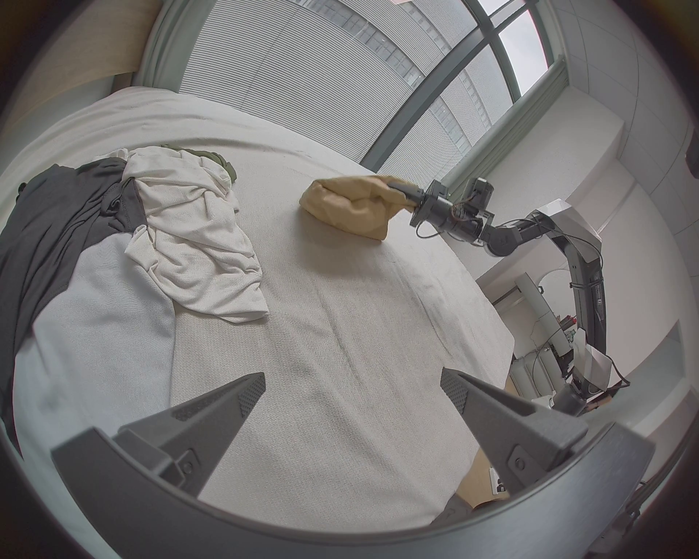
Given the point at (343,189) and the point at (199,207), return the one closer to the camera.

point at (199,207)

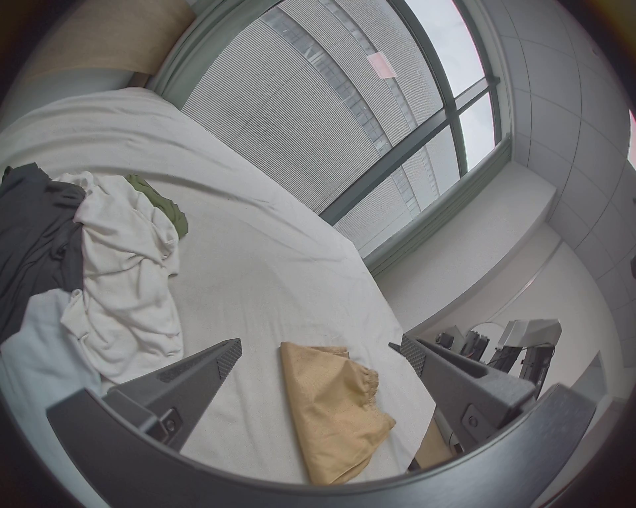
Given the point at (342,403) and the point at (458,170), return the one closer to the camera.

point at (342,403)

